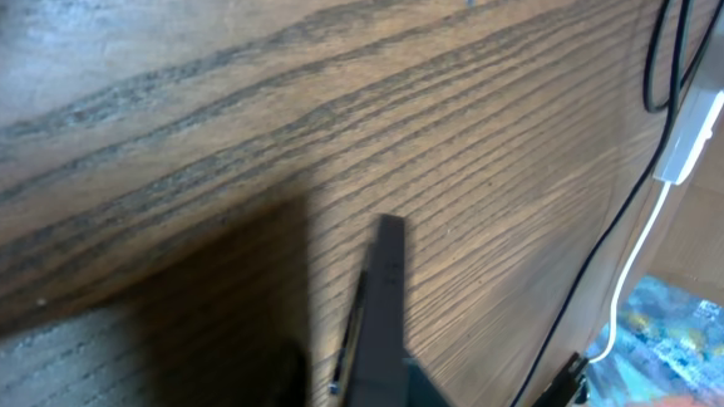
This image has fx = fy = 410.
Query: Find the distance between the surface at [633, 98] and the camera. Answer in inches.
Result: 11.5 in
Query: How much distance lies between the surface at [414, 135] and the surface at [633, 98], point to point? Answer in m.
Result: 0.241 m
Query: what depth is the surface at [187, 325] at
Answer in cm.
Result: 10.0 cm
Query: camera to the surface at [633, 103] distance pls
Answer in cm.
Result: 29.9 cm
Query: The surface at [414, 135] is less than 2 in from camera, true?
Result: no
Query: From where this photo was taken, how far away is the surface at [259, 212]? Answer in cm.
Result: 10.2 cm
